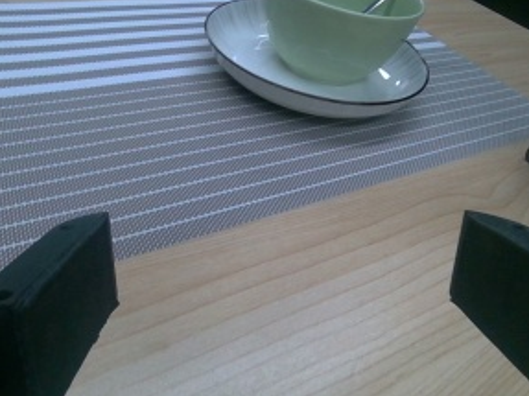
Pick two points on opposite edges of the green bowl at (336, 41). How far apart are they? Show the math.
Physical size ≈ 9.7 cm
Edge pixels: (270, 35), (406, 35)
Size in pixels = 406 − 270 = 136 px
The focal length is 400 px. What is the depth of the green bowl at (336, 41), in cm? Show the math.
Distance = focal length × physical size ÷ size in pixels = 400 × 9.7 ÷ 136 = 28.5 cm
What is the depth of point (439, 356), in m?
0.184
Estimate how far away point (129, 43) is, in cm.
33.6
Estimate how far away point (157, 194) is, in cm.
22.5
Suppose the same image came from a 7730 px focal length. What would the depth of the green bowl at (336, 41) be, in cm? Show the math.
Distance = focal length × physical size ÷ size in pixels = 7730 × 9.7 ÷ 136 = 551.3 cm
